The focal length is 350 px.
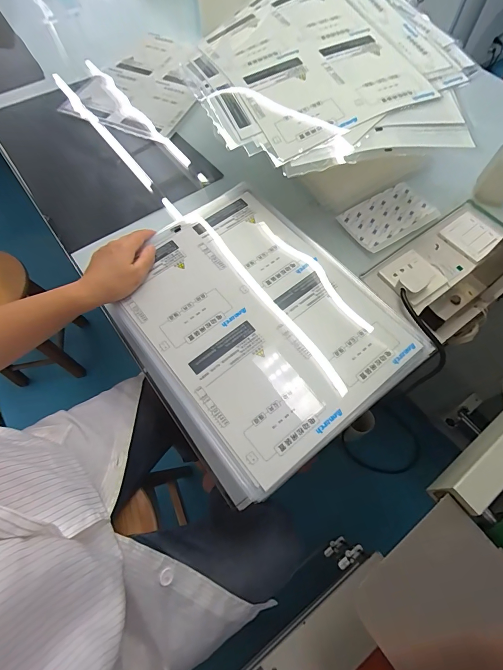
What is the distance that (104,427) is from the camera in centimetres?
54.9

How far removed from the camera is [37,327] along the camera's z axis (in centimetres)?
45.2

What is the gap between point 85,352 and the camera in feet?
5.11

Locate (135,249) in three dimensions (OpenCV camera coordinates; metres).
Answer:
(-0.169, -0.125, 0.502)

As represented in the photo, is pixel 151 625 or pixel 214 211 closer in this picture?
pixel 151 625

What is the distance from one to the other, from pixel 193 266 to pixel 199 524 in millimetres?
420

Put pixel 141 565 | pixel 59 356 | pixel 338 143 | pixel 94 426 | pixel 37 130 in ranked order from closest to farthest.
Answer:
pixel 141 565
pixel 338 143
pixel 94 426
pixel 37 130
pixel 59 356

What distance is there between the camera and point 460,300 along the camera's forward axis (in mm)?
544

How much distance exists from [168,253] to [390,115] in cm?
38.6

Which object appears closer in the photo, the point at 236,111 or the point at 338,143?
the point at 338,143

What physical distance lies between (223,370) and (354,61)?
550 mm

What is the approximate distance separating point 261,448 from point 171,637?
27.8 cm

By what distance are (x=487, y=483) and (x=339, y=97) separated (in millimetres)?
571

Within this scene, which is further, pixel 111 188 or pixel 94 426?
pixel 111 188

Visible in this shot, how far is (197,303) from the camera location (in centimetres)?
48.4

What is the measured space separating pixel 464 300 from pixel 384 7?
55.4cm

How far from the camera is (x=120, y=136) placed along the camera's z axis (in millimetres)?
1972

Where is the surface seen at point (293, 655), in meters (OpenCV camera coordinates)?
(0.075, 0.572, 0.615)

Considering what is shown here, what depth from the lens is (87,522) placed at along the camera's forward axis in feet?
0.97

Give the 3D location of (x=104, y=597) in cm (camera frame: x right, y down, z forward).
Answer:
(-11.1, 19.9, 26.1)

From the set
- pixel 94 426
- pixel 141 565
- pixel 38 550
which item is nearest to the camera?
pixel 38 550

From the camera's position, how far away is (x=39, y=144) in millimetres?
880

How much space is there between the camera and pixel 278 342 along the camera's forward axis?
0.45m
